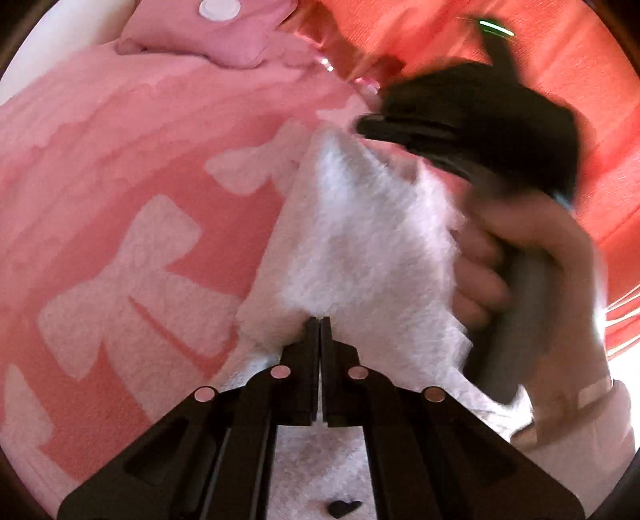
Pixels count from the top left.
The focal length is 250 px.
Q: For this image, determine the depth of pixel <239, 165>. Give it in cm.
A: It's about 15.1 cm away.
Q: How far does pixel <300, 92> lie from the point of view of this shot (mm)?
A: The camera is 229 mm from pixel <300, 92>.
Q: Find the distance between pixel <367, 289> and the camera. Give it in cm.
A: I'd estimate 15.3 cm.
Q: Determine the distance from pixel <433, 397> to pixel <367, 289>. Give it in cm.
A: Roughly 9.3 cm in a straight line.
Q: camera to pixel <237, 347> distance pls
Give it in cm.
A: Pixel <237, 347> sits about 10.6 cm away.
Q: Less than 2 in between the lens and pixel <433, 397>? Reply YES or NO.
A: NO.
